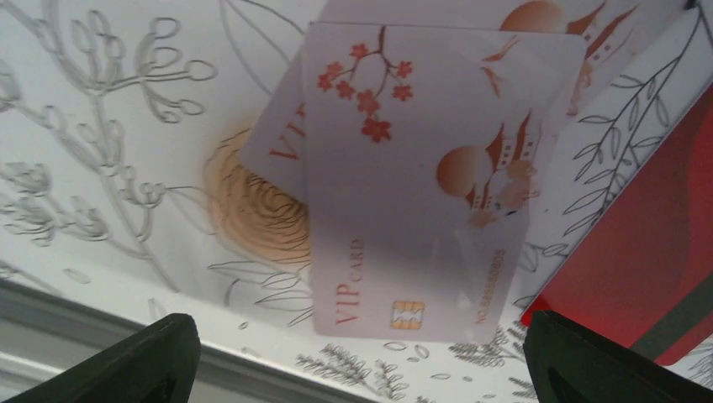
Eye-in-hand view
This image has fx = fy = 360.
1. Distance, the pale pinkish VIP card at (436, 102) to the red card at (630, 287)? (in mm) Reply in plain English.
Taking depth into account, the pale pinkish VIP card at (436, 102) and the red card at (630, 287) are 75mm apart.
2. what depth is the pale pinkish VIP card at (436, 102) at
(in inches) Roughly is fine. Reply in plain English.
The pale pinkish VIP card at (436, 102) lies at roughly 3in from the camera.
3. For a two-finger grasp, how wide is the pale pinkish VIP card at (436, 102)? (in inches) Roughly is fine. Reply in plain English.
To grasp the pale pinkish VIP card at (436, 102), the gripper must open about 2in.
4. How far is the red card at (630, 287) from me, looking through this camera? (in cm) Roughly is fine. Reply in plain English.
The distance between the lens and the red card at (630, 287) is 10cm.
